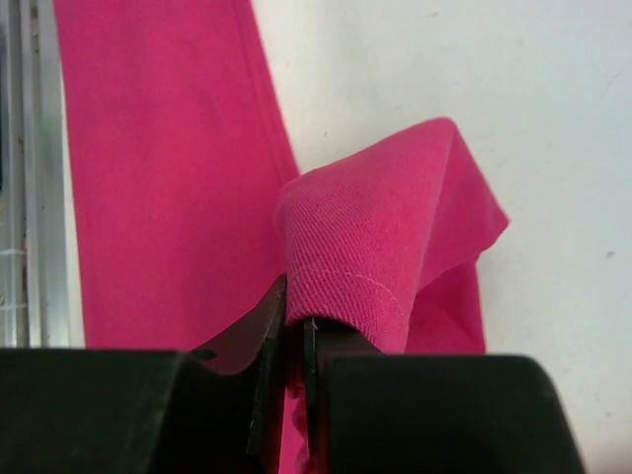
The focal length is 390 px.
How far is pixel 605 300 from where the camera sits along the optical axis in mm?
372

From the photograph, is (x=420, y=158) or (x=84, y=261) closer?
(x=420, y=158)

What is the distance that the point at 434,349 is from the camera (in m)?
0.354

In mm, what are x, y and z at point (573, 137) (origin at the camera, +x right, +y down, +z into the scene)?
(270, -111, 402)

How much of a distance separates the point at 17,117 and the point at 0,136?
1.00 inches

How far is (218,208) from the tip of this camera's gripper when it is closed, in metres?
0.246

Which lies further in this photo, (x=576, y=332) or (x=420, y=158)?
(x=576, y=332)

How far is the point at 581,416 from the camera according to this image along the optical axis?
0.352 m

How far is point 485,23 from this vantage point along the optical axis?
1.390ft

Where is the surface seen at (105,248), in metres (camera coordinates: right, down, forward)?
(-0.200, 0.005, 0.364)

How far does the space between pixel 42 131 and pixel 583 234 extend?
1.821ft

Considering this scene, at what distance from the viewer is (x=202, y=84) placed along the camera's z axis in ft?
1.303

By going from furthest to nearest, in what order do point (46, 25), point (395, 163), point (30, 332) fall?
point (46, 25), point (30, 332), point (395, 163)

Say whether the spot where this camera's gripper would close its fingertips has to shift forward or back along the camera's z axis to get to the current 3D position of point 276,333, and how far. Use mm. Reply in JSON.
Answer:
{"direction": "back", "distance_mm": 61}

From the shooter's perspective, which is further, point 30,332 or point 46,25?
point 46,25

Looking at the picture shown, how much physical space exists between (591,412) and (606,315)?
3.62 inches

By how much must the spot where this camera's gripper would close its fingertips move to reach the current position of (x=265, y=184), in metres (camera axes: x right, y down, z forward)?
(-0.044, -0.074, 0.231)

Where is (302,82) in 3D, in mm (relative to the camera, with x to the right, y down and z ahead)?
(-14, -168, 403)

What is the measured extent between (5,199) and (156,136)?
158mm

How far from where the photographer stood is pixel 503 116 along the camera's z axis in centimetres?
40.4

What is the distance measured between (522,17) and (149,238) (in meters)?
0.465

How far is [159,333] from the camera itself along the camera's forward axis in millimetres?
351

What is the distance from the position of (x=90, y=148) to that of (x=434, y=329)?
379 millimetres

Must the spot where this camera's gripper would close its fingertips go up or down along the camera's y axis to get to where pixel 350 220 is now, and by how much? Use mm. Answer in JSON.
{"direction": "up", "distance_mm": 24}

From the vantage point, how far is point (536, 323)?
0.366 m

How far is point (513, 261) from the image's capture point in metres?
0.376

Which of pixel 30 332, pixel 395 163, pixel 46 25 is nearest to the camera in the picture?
pixel 395 163
